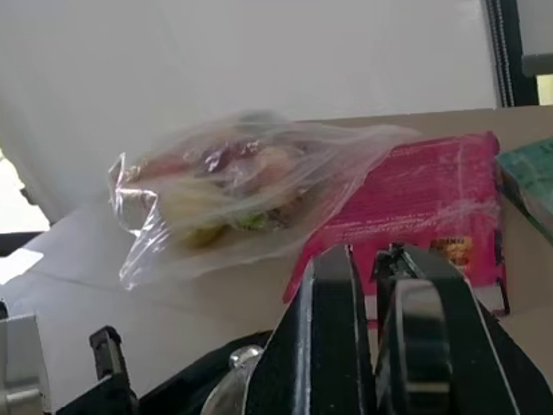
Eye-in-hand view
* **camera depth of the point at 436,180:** 0.465 m
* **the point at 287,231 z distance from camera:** 0.471 m
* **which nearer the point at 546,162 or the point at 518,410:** the point at 518,410
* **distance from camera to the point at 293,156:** 0.493 m
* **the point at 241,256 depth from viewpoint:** 0.502 m
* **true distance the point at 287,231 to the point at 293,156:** 0.072 m
